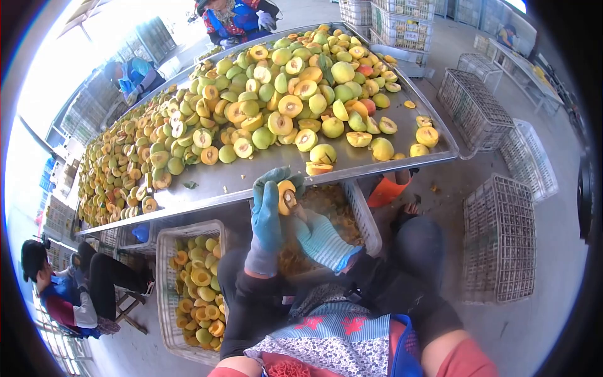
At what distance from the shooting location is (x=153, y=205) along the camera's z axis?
20.13 inches

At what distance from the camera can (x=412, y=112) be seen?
0.49 meters

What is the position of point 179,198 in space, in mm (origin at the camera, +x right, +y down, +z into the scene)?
(-387, 10, 534)

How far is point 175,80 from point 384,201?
5.098ft

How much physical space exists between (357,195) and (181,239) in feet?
2.41

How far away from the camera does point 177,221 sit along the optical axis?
0.90 meters

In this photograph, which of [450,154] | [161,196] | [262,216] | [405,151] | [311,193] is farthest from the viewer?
[311,193]

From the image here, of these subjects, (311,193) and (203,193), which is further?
(311,193)

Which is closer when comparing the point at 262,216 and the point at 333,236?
the point at 262,216

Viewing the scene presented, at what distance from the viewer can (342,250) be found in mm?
299

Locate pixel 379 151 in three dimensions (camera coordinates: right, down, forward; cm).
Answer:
(19.1, -10.5, 42.7)

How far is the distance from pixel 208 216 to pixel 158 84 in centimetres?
139.7

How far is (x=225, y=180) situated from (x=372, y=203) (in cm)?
55.8

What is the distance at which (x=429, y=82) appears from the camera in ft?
3.36

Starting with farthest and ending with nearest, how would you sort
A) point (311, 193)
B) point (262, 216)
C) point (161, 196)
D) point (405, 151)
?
point (311, 193) > point (161, 196) > point (405, 151) > point (262, 216)

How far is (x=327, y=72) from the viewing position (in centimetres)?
48.2

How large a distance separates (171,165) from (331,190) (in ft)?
2.11

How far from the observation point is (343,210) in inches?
28.52

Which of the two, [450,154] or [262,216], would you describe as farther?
[450,154]

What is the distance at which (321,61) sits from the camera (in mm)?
476

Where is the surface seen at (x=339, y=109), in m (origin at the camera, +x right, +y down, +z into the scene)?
(0.099, -0.213, 0.441)

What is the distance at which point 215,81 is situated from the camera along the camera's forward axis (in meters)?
0.52

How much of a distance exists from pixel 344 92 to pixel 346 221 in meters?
0.43
